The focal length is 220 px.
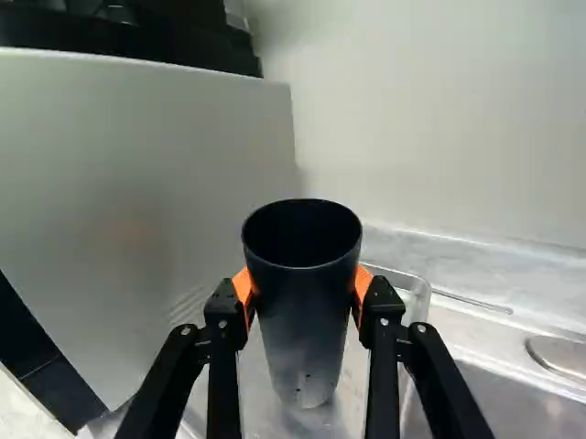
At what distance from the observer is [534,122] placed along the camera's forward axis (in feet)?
0.837

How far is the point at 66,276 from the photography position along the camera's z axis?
15.8 cm

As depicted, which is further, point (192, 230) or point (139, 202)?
point (192, 230)

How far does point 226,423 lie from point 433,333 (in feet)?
0.345

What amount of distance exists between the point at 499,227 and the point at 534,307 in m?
0.121

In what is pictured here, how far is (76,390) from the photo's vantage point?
17.5 cm

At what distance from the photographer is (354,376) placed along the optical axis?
23.2 cm

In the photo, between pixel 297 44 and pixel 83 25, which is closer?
pixel 83 25

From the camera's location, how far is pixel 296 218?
6.25 inches

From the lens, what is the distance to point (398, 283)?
0.363 metres

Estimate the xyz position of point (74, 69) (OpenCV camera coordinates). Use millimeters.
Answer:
(-154, -109, 142)

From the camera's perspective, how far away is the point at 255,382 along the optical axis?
0.727 ft

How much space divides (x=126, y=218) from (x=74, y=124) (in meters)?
0.074

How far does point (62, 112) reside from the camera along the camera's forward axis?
142 millimetres

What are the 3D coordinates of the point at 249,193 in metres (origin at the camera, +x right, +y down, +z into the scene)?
(-0.070, -0.048, 0.299)

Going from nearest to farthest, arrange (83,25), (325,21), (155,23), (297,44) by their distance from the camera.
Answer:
(83,25) < (155,23) < (325,21) < (297,44)

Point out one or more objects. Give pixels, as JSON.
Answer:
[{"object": "clear tray", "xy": [417, 297]}]

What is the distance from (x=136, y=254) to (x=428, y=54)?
0.416m
